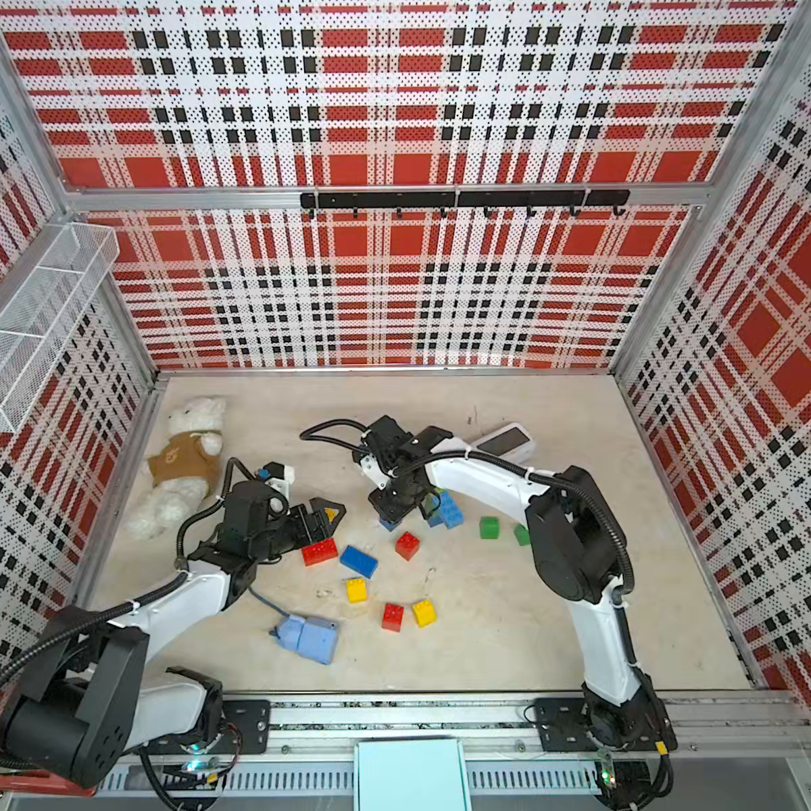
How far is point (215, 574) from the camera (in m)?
0.613
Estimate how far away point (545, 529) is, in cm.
52.5
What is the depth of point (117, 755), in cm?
44.2
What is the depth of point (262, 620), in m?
0.845
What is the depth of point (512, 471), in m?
0.597
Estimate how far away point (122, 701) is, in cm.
42.9
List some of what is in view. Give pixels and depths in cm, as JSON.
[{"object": "white digital clock", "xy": [518, 446], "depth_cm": 102.5}, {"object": "yellow small lego brick", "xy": [425, 612], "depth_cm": 84.5}, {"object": "red square lego brick", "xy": [392, 614], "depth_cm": 82.4}, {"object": "white teddy bear brown shirt", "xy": [182, 476], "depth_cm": 93.4}, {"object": "yellow square lego brick", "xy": [356, 588], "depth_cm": 86.8}, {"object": "red small lego brick", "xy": [407, 545], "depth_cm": 90.2}]
